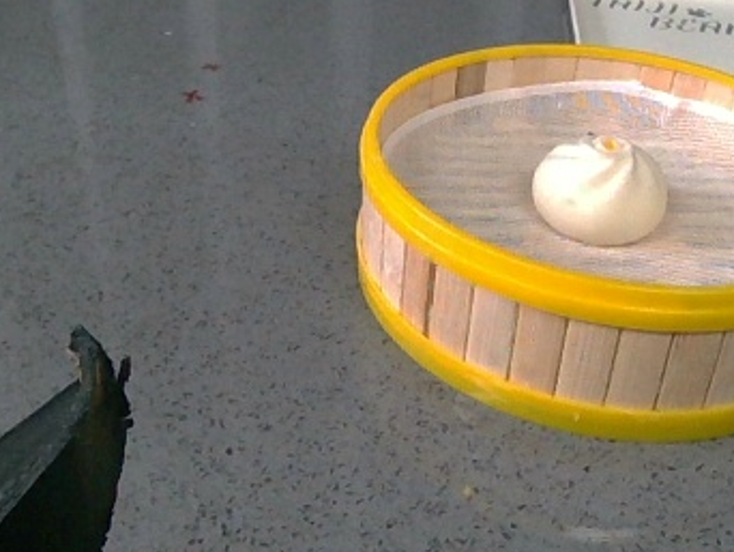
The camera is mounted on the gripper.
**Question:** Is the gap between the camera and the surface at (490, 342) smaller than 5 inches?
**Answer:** nope

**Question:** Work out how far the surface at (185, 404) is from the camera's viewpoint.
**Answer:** It's roughly 12.6 inches from the lens.

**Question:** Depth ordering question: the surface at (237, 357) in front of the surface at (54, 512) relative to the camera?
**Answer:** nope

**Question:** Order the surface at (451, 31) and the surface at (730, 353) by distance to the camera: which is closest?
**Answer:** Closer: the surface at (730, 353)

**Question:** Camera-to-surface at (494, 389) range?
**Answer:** Maybe 12.5 inches.

